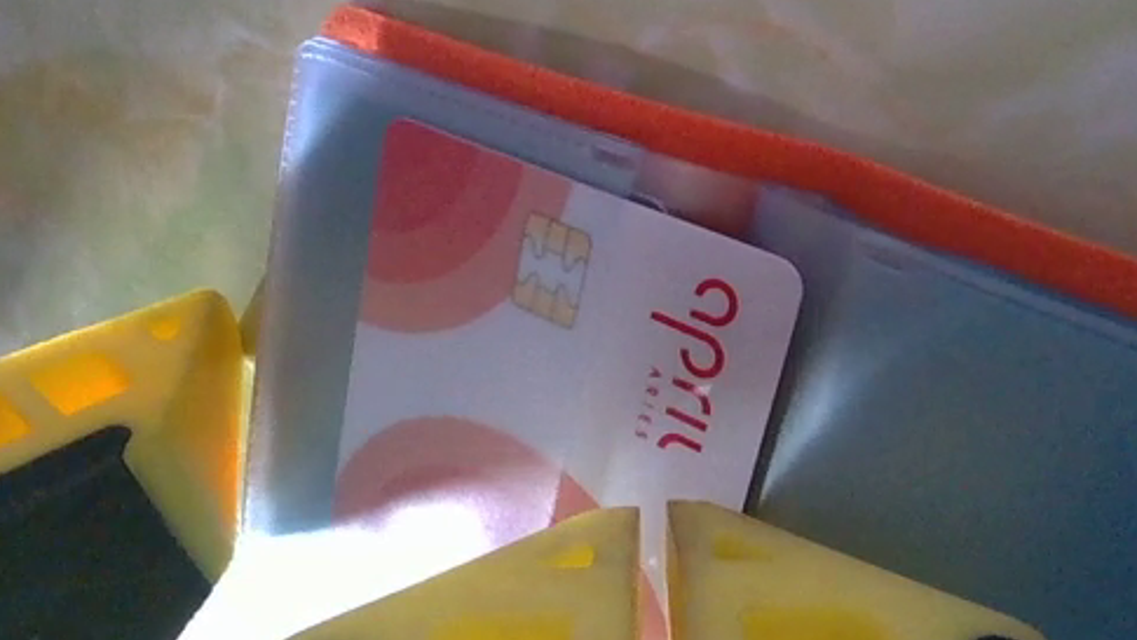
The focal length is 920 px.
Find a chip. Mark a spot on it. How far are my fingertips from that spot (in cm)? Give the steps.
Where the fingertips would meet: pixel (654, 548), depth ~ 9.3 cm
Chip: pixel (554, 266), depth ~ 10.4 cm
Forward = object depth - fingertip depth = 10.4 - 9.3 = 1.1 cm
Right of the fingertips ~ -1.1 cm
Down from the fingertips ~ -2.8 cm
Straight-line distance = sqrt(forward**2 + right**2 + down**2) = sqrt(1.1**2 + (-1.1)**2 + (-2.8)**2) = 3.2 cm
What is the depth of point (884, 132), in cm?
8.9
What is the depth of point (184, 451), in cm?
11.8
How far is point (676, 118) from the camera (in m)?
0.10
